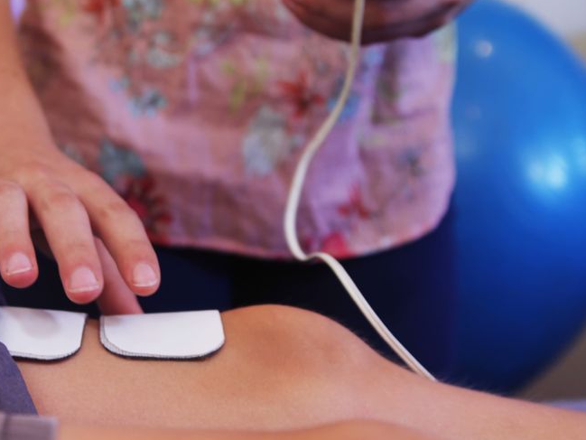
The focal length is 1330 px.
From where this photo was taken, how far away is the blue exercise ball at (527,199)? Report lengths in m. Use a full sentence.
Looking through the camera, the blue exercise ball at (527,199) is about 1.89 meters away.

